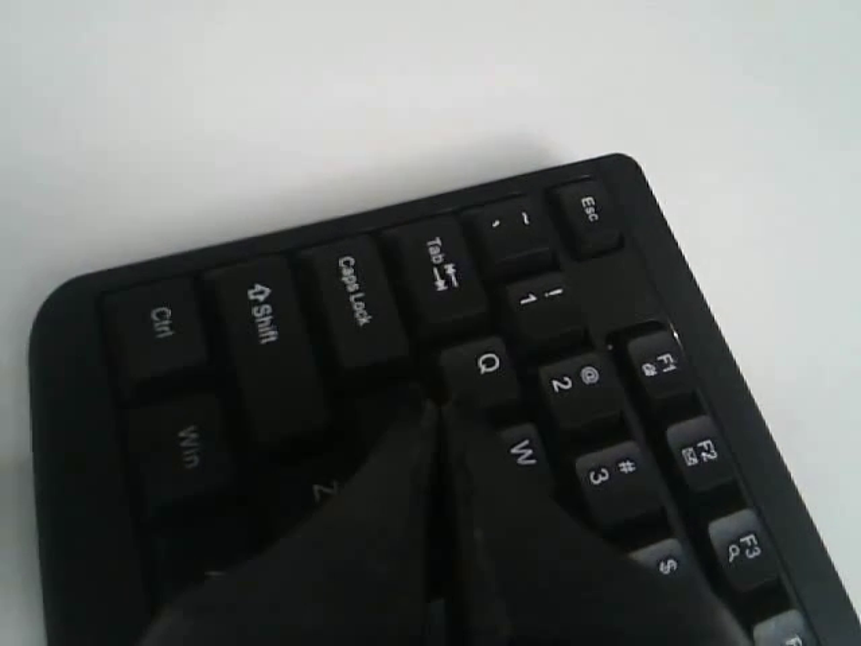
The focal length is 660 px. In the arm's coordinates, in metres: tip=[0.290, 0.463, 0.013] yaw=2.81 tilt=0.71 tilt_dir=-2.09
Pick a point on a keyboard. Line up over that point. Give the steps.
Keyboard: pixel (335, 303)
Spot straight below the gripper: (417, 489)
Error right in the image ≈ -0.021 m
Error up in the image ≈ 0.035 m
Image right, in the arm's axes = (cos(yaw), sin(yaw)) = (cos(2.81), sin(2.81)) = (-0.946, 0.326)
Image up, in the arm's axes = (-sin(yaw), cos(yaw)) = (-0.326, -0.946)
Move = error right · image right + error up · image up = -0.021 · (-0.946, 0.326) + 0.035 · (-0.326, -0.946) = (0.008, -0.040) m
New position = tip + move = (0.290, 0.463) + (0.008, -0.040) = (0.298, 0.423) m
Distance to move = √(0.008² + (-0.040)²) = 0.041 m
Already lined up (within 0.02 m)? 0.041 ≥ 0.02, so no
